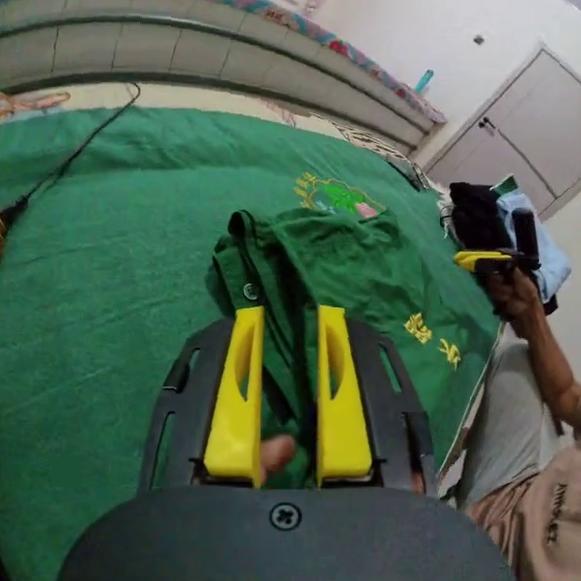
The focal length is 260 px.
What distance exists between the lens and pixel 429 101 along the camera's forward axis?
2.049 m

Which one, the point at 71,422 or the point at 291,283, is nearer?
the point at 71,422

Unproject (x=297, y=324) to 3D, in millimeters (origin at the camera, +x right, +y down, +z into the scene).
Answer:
(7, 33, 251)

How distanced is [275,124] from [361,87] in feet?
4.093

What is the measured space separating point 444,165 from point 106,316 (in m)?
2.944

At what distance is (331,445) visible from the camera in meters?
0.064

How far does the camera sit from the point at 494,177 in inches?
75.07

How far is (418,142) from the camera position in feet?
7.538

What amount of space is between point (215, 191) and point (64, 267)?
0.756 feet

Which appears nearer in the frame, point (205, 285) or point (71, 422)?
point (71, 422)

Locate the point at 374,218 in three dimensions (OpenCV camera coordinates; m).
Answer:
(0.161, -0.142, 0.484)

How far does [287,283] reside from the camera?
0.271 m

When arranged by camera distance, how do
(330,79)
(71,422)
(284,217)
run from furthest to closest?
1. (330,79)
2. (284,217)
3. (71,422)

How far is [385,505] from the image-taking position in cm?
4.2

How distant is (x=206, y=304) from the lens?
255 millimetres

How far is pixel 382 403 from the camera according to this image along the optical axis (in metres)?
0.076

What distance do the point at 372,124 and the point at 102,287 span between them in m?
2.145

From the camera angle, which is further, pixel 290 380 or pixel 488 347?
pixel 488 347

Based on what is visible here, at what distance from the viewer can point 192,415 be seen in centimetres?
7.1

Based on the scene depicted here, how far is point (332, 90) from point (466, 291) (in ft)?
4.480

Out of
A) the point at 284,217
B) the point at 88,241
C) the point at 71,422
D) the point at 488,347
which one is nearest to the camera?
the point at 71,422

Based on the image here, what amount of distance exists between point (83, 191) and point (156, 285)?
0.179m

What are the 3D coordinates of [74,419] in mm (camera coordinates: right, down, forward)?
(-171, 96, 147)
